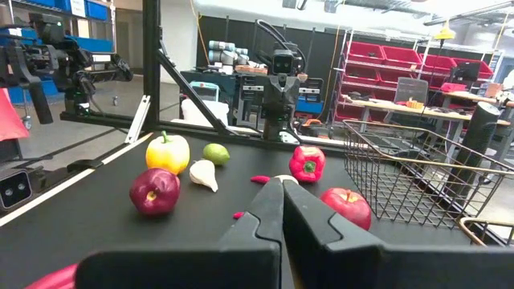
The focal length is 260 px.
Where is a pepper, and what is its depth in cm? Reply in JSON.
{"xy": [307, 160], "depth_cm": 54.6}
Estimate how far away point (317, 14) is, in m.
4.532
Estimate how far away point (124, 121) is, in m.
0.815
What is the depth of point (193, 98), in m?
0.750
